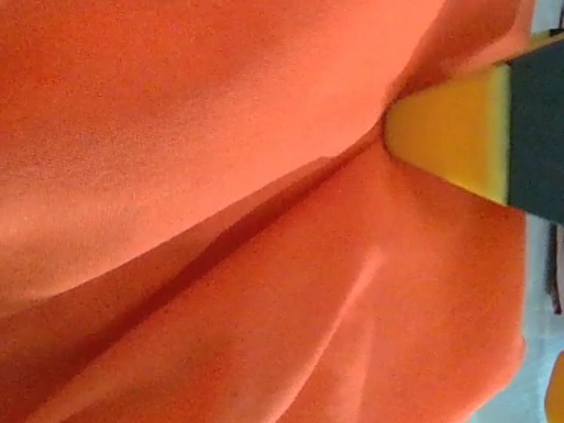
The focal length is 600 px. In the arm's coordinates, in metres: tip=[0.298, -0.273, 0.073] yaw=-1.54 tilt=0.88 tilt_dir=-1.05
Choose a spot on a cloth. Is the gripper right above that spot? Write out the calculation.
Cloth: pixel (96, 41)
Spot straight below the gripper: (123, 331)
Error right in the image ≈ -0.005 m
Error up in the image ≈ 0.055 m
Image right, in the arm's axes = (cos(yaw), sin(yaw)) = (cos(-1.54), sin(-1.54)) = (0.031, -1.000)
Image up, in the arm's axes = (-sin(yaw), cos(yaw)) = (1.000, 0.031)
Move = error right * image right + error up * image up = -0.005 * (0.031, -1.000) + 0.055 * (1.000, 0.031) = (0.055, 0.007) m
New position = tip + move = (0.298, -0.273) + (0.055, 0.007) = (0.353, -0.266) m
Distance to move = sqrt(0.055^2 + 0.007^2) = 0.055 m
Lined up (within 0.02 m)? 0.055 >= 0.02, so no
